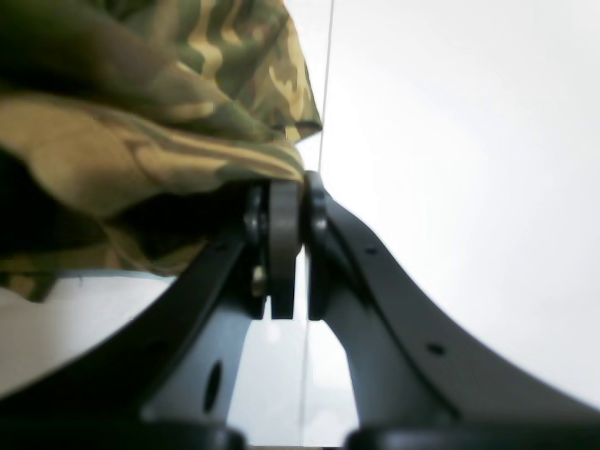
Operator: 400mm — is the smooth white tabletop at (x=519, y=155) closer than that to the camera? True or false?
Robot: true
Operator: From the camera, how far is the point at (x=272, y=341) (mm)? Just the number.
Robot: 228
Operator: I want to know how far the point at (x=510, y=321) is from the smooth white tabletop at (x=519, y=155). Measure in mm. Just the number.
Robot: 123
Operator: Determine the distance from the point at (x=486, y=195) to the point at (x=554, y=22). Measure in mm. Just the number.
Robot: 140
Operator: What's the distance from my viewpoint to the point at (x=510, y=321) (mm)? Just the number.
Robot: 257
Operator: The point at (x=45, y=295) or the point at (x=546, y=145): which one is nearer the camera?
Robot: point at (x=45, y=295)
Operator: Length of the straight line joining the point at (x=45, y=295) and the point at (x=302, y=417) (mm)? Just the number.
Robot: 183
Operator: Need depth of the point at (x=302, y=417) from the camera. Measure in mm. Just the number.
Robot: 234
